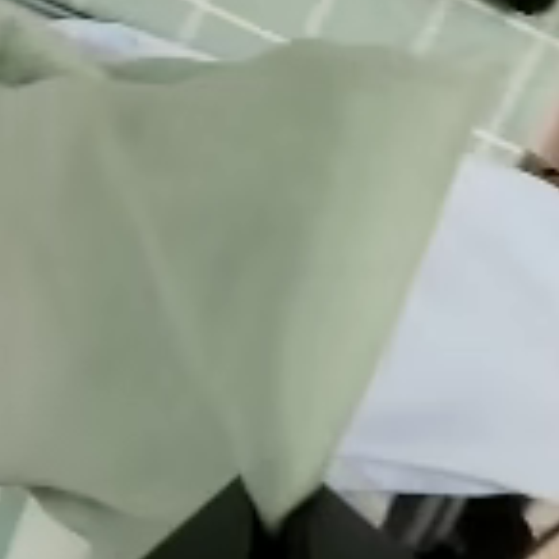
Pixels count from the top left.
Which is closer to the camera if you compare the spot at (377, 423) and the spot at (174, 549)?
spot at (174, 549)
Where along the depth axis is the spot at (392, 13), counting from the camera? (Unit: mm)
456
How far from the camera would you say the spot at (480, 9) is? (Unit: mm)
464
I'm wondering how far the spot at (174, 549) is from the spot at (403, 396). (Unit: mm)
363
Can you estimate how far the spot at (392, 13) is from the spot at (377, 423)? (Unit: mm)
220
